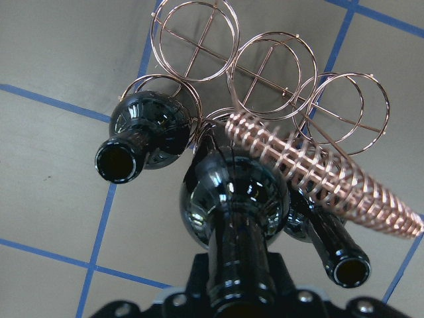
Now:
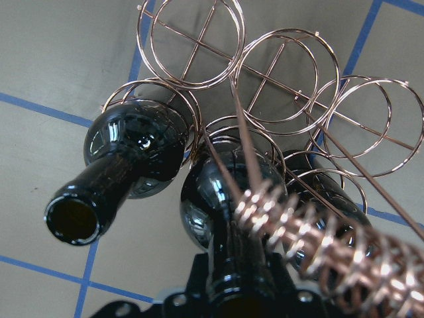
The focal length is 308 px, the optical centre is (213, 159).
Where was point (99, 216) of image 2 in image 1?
[136, 161]
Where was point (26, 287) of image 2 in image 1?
[35, 272]
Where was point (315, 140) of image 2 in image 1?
[301, 130]
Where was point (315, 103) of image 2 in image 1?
[298, 97]
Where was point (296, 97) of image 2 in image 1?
[283, 94]
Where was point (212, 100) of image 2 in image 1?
[211, 96]
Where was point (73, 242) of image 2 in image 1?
[115, 180]
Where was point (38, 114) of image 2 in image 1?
[54, 109]
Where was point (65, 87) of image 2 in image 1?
[80, 84]
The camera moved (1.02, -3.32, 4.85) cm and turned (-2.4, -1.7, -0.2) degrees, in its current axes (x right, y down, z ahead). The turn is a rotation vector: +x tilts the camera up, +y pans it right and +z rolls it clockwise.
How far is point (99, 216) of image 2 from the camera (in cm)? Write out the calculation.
Match in image 1: (136, 161)
Lens distortion: small
Corrected for the turn = (136, 161) rotated by (2.4, 1.7, 0.2) degrees = (146, 148)
Parallax in y = 148 - 216 = -68 px
Pixels from centre = 148 - 159 = -11 px
Depth = (focal length * move down - pixels from centre * move ahead) / parallax = (308 * (-3.32) - (-11) * 4.85) / (-68) = (-1022.56 - (-53.35)) / (-68) = -969.21 / (-68) = 14.3 cm
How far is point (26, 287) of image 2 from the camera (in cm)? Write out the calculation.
Match in image 1: (35, 272)
Lens distortion: small
Corrected for the turn = (35, 272) rotated by (2.4, 1.7, 0.2) degrees = (49, 255)
Parallax in y = 255 - 287 = -32 px
Pixels from centre = 255 - 159 = 96 px
Depth = (focal length * move down - pixels from centre * move ahead) / parallax = (308 * (-3.32) - 96 * 4.85) / (-32) = (-1022.56 - 465.6) / (-32) = -1488.16 / (-32) = 46.5 cm
